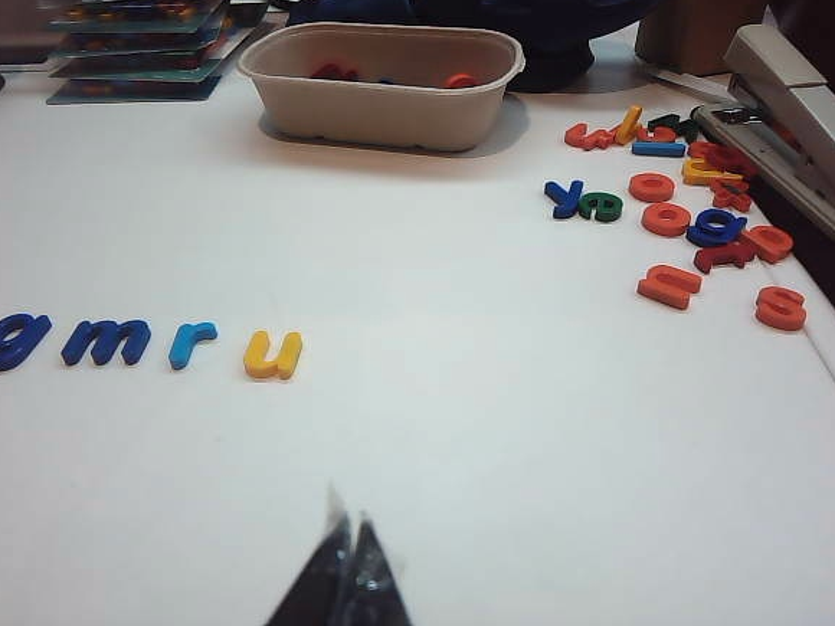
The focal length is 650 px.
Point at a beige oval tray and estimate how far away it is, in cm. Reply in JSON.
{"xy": [377, 95], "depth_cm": 40.4}
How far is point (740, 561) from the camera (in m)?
0.206
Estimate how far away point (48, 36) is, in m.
0.649
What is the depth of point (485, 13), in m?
0.476
